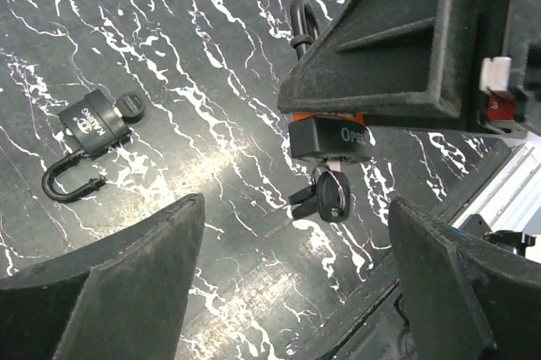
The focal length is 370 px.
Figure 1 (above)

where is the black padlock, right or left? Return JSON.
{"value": "left"}

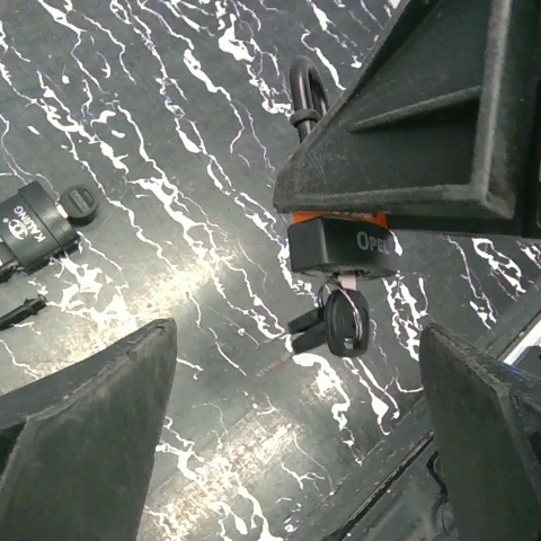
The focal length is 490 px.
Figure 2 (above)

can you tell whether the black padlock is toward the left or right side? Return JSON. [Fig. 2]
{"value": "left"}

